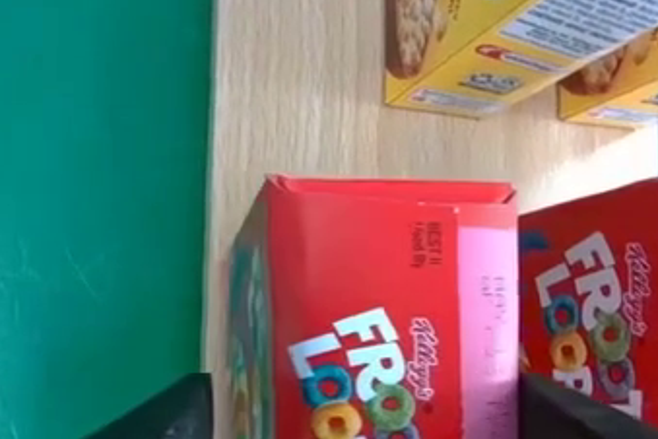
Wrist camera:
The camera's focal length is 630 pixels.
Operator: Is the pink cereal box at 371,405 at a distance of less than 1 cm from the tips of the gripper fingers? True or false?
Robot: False.
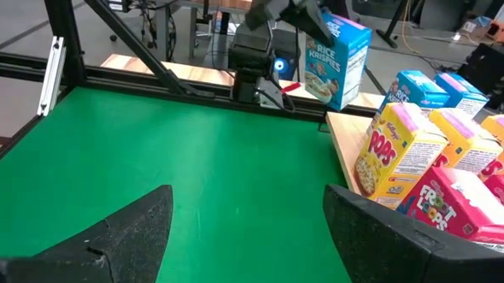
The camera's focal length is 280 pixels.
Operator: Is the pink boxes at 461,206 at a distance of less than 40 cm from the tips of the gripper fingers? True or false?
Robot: True.
